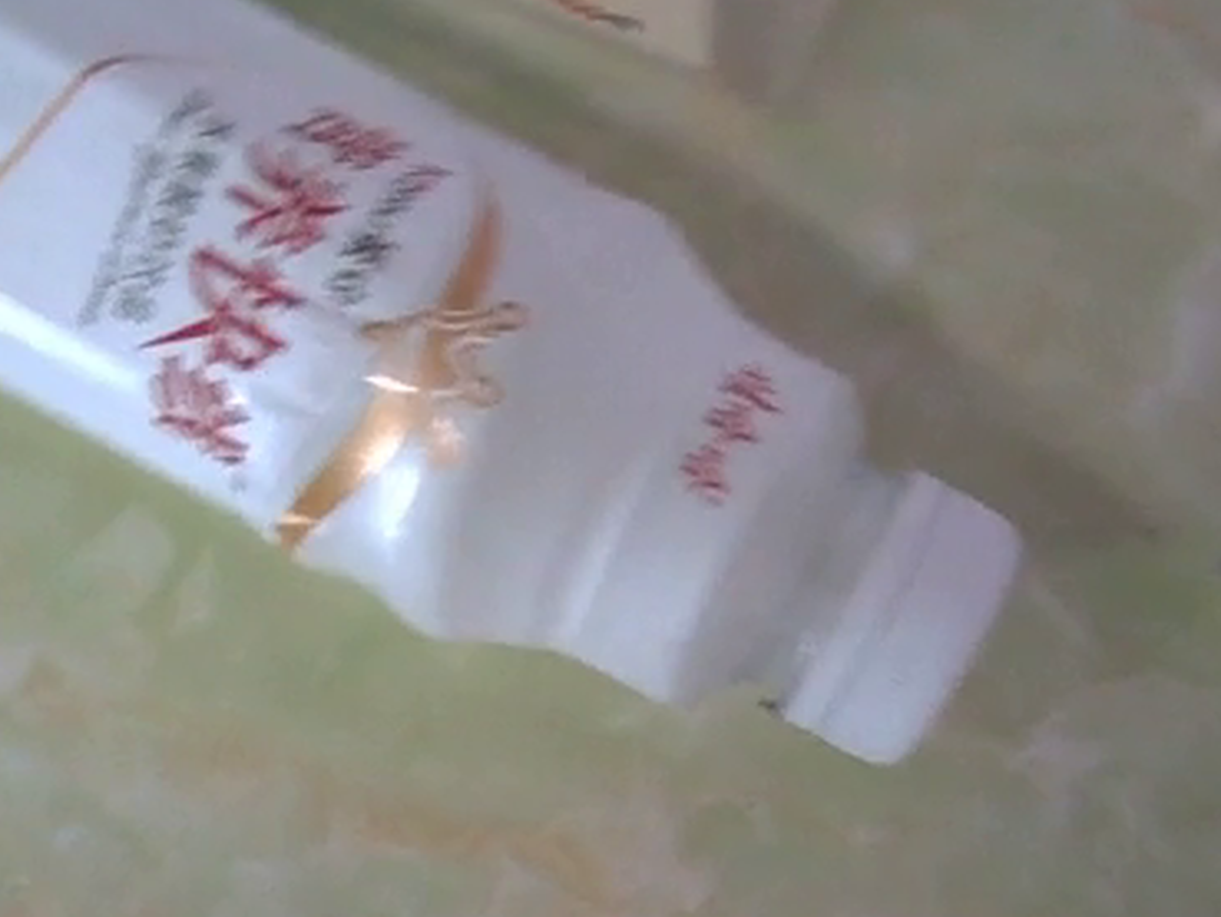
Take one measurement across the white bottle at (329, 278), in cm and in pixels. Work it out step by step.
Actual size ≈ 6.1 cm
Edges: (212, 499), (426, 98)
Apparent size = √((426 - 212)² + (499 - 98)²) = 455 px
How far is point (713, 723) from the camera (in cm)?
21.6
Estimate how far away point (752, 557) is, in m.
0.16
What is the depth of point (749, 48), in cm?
21.5
